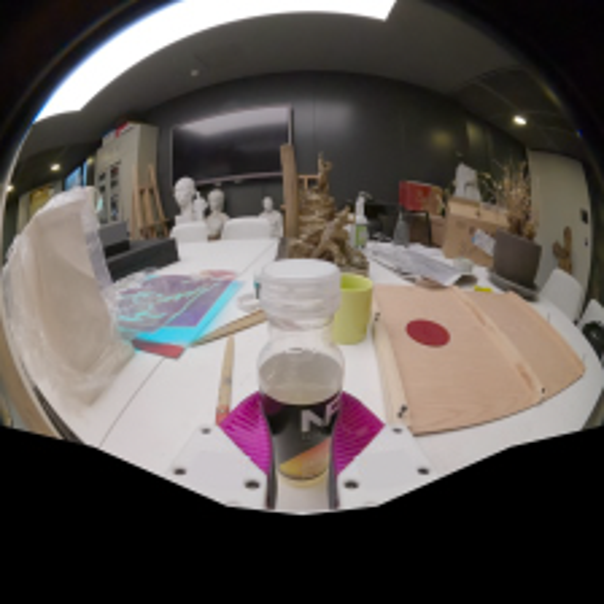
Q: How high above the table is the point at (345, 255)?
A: 5.8 cm
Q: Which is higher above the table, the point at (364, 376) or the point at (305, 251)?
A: The point at (305, 251)
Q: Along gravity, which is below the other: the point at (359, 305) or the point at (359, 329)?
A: The point at (359, 329)
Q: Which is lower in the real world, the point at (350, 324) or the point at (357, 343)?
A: The point at (357, 343)
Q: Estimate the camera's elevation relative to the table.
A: 22.4 cm
